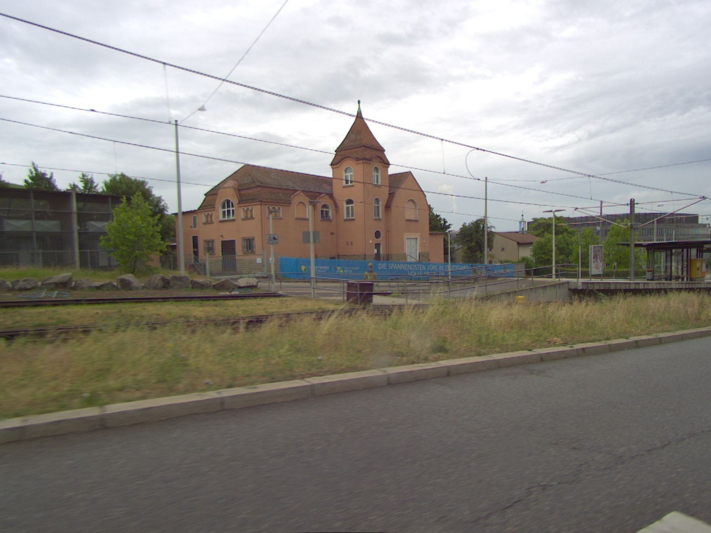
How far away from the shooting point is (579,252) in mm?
70680

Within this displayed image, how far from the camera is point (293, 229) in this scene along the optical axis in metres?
47.1

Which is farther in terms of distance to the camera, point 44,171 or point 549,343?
point 44,171

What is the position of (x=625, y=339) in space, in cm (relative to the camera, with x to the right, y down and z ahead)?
(570, 148, 938)

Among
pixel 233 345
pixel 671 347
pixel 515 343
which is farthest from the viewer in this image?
pixel 671 347

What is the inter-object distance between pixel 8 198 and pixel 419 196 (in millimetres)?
45110

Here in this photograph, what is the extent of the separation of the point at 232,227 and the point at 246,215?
2.87m

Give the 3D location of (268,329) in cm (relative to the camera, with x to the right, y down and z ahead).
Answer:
(-178, 124, 892)

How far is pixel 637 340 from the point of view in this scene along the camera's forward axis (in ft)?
31.5

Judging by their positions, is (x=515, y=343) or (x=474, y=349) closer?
(x=474, y=349)

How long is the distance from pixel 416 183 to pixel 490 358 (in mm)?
52381

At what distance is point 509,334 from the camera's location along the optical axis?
9168 mm

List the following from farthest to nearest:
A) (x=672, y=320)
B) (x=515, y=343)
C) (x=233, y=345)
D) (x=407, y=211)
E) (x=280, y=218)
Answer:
(x=407, y=211) → (x=280, y=218) → (x=672, y=320) → (x=515, y=343) → (x=233, y=345)

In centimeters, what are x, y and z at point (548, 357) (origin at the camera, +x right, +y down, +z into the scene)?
(340, 154, 778)

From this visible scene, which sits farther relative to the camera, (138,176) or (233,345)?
(138,176)

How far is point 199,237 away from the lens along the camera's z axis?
4999 cm

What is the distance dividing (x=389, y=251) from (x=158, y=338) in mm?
46562

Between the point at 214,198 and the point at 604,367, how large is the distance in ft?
150

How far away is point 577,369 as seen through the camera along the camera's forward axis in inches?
276

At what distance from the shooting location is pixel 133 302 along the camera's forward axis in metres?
14.7

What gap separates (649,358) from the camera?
316 inches

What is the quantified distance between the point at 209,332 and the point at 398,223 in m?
47.4

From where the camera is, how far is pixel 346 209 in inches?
2035
